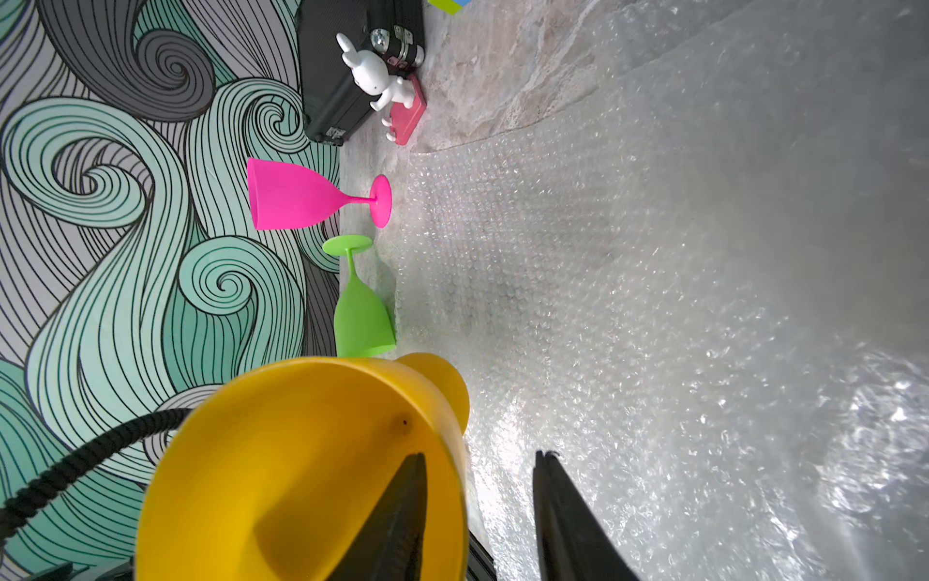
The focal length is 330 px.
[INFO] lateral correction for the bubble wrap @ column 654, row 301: Right 12 cm.
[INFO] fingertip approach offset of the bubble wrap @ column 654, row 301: 12 cm.
